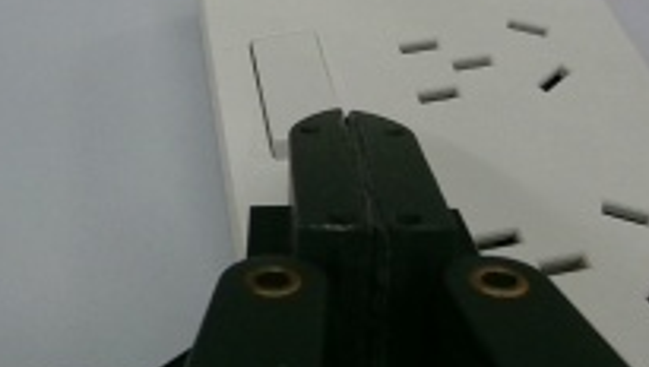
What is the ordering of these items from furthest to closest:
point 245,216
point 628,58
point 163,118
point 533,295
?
1. point 163,118
2. point 628,58
3. point 245,216
4. point 533,295

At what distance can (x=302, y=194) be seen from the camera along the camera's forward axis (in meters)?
0.083

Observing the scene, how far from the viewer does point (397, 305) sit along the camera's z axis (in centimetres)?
8.0

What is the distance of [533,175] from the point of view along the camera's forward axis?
0.403ft

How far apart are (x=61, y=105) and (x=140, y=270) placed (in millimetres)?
49

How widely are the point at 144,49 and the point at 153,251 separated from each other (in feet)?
0.185

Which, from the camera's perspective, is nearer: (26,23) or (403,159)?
(403,159)

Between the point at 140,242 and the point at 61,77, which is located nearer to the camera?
the point at 140,242

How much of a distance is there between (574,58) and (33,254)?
4.57 inches

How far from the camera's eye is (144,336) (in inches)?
5.19

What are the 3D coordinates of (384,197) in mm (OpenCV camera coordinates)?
(7, 2, 83)

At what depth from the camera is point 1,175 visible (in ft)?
0.489

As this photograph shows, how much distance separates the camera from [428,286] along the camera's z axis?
0.260 ft

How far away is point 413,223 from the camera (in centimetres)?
7.9

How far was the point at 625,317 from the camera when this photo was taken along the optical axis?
11.0 centimetres

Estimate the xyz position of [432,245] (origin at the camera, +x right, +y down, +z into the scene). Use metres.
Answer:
(0.012, 0.007, 0.078)

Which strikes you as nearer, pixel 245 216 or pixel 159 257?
pixel 245 216

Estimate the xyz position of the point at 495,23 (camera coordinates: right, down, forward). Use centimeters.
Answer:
(3.5, -3.3, 14.2)

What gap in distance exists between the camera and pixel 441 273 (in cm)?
7.6

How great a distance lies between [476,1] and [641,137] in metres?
0.043

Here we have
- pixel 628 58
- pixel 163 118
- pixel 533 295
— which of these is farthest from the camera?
pixel 163 118

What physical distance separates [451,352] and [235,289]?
0.023 m
